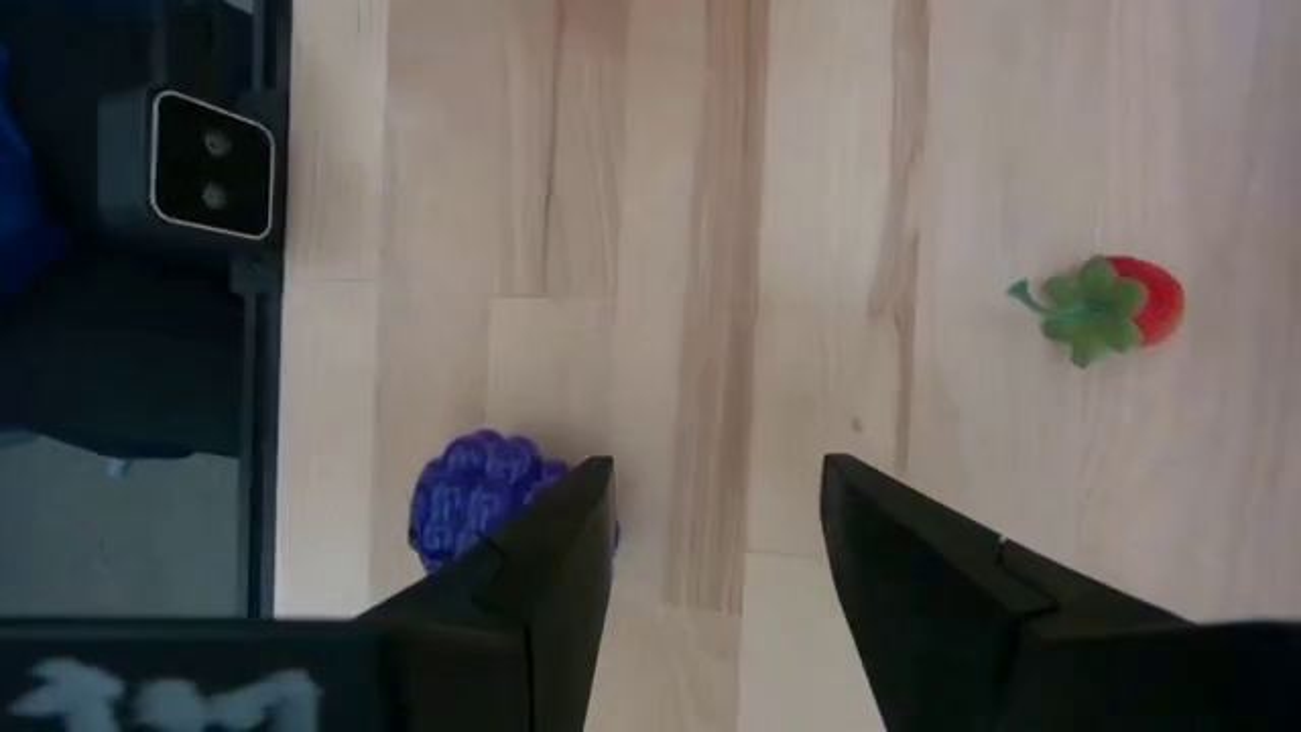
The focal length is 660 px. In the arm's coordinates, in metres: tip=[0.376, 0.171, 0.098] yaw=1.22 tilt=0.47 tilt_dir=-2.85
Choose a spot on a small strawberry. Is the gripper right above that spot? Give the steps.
Small strawberry: pixel (1108, 306)
Where the gripper would land: (781, 434)
Error right in the picture ≈ 0.085 m
Error up in the picture ≈ 0.035 m
Picture right, in the arm's axes = (cos(yaw), sin(yaw)) = (cos(1.22), sin(1.22)) = (0.344, 0.939)
Picture up, in the arm's axes = (-sin(yaw), cos(yaw)) = (-0.939, 0.344)
Move = error right × picture right + error up × picture up = 0.085 × (0.344, 0.939) + 0.035 × (-0.939, 0.344) = (-0.004, 0.092) m
Goal = tip + move = (0.376, 0.171) + (-0.004, 0.092) = (0.372, 0.263) m
Length of the move = √((-0.004)² + 0.092²) = 0.092 m
Lined up (within 0.02 m)? 0.092 ≥ 0.02, so no
